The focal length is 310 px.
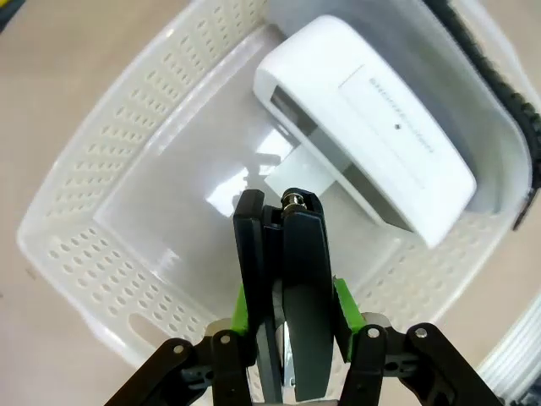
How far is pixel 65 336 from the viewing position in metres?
0.214

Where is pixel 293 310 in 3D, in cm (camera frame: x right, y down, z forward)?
(0.9, 4.1, 11.7)

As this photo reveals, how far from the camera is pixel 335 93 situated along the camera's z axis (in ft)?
0.436

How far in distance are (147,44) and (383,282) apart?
0.243m

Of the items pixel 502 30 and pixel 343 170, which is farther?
pixel 502 30

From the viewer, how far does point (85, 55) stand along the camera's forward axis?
0.185m

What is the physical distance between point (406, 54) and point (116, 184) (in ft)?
0.652

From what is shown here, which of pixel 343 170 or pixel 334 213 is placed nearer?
pixel 343 170

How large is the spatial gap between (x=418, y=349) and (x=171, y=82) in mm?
175

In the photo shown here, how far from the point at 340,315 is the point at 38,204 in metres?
0.157

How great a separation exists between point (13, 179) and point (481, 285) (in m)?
0.429

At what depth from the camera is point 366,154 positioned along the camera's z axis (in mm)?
138

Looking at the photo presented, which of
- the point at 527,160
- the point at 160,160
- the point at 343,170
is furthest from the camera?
the point at 160,160

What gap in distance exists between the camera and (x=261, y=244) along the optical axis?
0.109m

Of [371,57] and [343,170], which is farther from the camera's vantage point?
[343,170]

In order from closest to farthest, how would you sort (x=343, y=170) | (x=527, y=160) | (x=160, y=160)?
(x=527, y=160) < (x=343, y=170) < (x=160, y=160)

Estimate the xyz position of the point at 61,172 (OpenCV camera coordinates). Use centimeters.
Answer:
(-10.6, -1.8, 13.0)

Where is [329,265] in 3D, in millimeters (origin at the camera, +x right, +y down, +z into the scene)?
(22, 22, 113)

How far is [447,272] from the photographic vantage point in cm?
16.4

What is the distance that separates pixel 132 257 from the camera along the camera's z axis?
0.204 m

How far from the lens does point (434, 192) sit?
5.61 inches

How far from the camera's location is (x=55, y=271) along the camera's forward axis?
136mm

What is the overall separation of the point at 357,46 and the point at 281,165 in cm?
9.7
